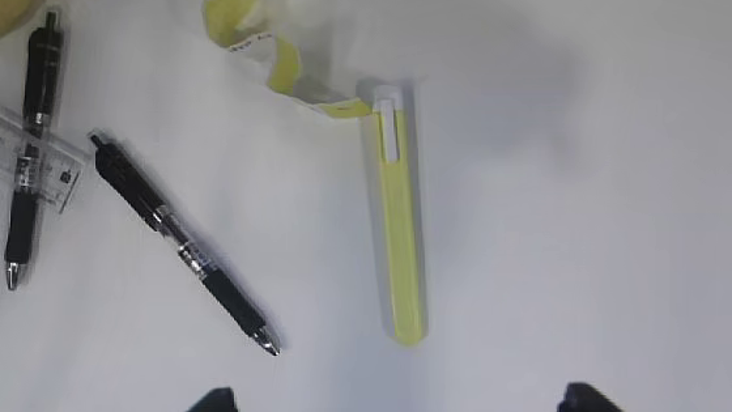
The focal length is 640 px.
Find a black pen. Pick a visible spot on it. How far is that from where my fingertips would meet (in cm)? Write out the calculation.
Where the fingertips would meet: pixel (393, 403), depth ~ 12.1 cm
Black pen: pixel (114, 166), depth ~ 33.2 cm
Ahead = object depth - fingertip depth = 33.2 - 12.1 = 21.1 cm
Right of the fingertips ~ -14.5 cm
Down from the fingertips ~ -7.8 cm
Straight-line distance = sqrt(ahead**2 + right**2 + down**2) = sqrt(21.1**2 + (-14.5)**2 + (-7.8)**2) = 26.8 cm
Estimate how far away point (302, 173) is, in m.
0.329
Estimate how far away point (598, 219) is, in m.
0.311
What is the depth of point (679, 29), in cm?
29.7
